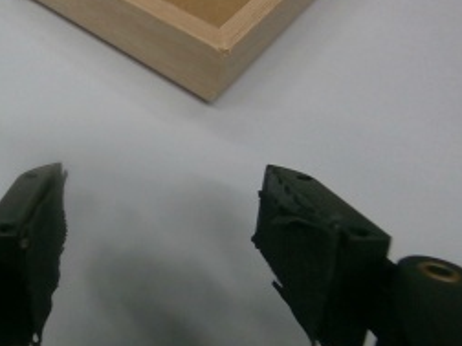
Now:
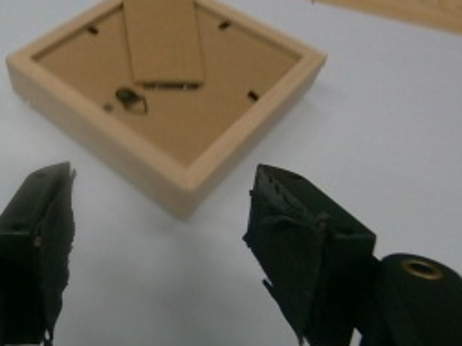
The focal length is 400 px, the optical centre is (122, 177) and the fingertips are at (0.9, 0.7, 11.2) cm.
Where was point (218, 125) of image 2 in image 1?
out of view
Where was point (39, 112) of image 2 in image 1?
[33, 0]
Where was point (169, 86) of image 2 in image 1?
out of view
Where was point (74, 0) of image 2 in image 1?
out of view
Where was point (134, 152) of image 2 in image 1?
[153, 15]
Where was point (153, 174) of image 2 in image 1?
[176, 41]
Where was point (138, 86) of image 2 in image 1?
out of view
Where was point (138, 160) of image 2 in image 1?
[158, 25]
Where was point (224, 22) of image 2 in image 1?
out of view
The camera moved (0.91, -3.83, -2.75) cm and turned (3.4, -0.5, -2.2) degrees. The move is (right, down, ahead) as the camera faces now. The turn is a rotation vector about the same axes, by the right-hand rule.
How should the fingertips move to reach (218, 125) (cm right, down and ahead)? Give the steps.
Same point in image 1: out of view, so can't triangulate
Estimated depth ~ 18.5 cm
Right of the camera = (x - centre x) * depth / focal length = (218 - 122) * 18.5 / 400 = 4.4 cm
Down from the camera = (y - centre y) * depth / focal length = (125 - 177) * 18.5 / 400 = -2.4 cm
From the fingertips = (right, down, depth) - fingertips = (4.4, -2.4, 18.5) - (0.9, 0.7, 11.2) = (3.5, -3.1, 7.3) cm
Between the fingers? no
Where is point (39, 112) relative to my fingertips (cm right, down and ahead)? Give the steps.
Same point in image 1: (33, 0)
Lens distortion: small
Without the rotation = (33, 0) rotated by (-3.4, 0.5, 2.2) degrees = (45, 25)
Disparity in y = 25 - 112 = -87 px
Pixels from centre = 25 - 177 = -152 px
Depth = (focal length * move down - pixels from centre * move ahead) / disparity = (400 * (-3.83) - (-152) * (-2.75)) / (-87) = (-1532 - 418) / (-87) = -1950 / (-87) = 22.4 cm
Right of the camera = (x - centre x) * depth / focal length = (39 - 122) * 22.4 / 400 = -4.6 cm
Down from the camera = (y - centre y) * depth / focal length = (112 - 177) * 22.4 / 400 = -3.6 cm
From the fingertips = (right, down, depth) - fingertips = (-4.6, -3.6, 22.4) - (0.9, 0.7, 11.2) = (-5.5, -4.3, 11.2) cm
Between the fingers? no
